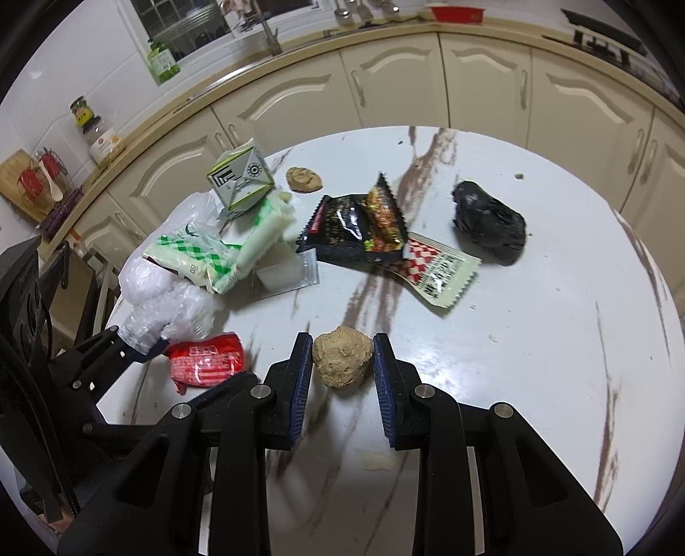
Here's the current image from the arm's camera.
Is it more than 30cm from the camera to the red wrapper near [206, 359]? Write 1 for yes and 0 for no.
=> 0
distance from the red wrapper near [206, 359] to the black crumpled bag near [488, 222]?
=> Approx. 19.3cm
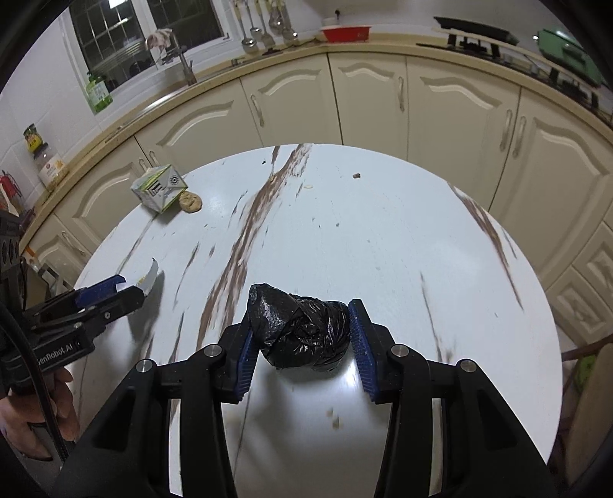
Is it more than 10cm from the camera to the round white counter near [402, 249]? Write 1 for yes and 0 for no.
=> 1
distance from the surface at [329, 411] to the knotted black bag near [302, 333]?
=> Approx. 6.1cm
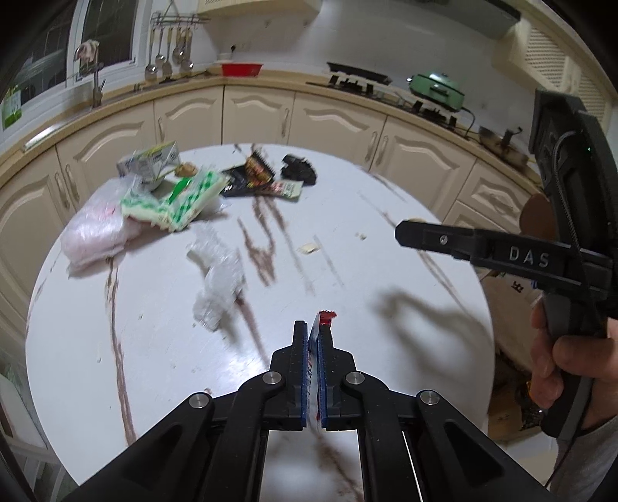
Is it more than 14cm from the camera to the surface at [198, 428]? Write 1 for yes and 0 for no.
=> 0
distance from the surface at [334, 154] to the surface at [464, 336]?
=> Approx. 103.1cm
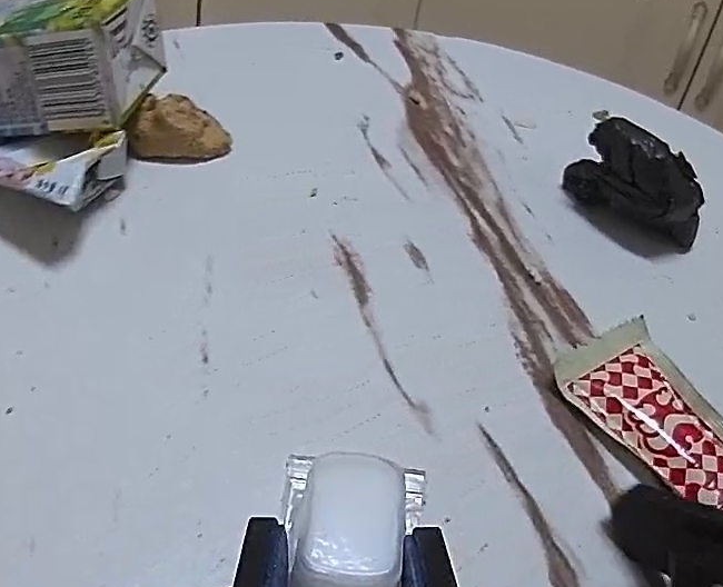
Is it more than 91cm from the camera to the surface at [217, 47]? Write 1 for yes and 0 for no.
=> 0
distance from the small white tub near [346, 538] to the surface at [614, 529]?
=> Approx. 9.2cm
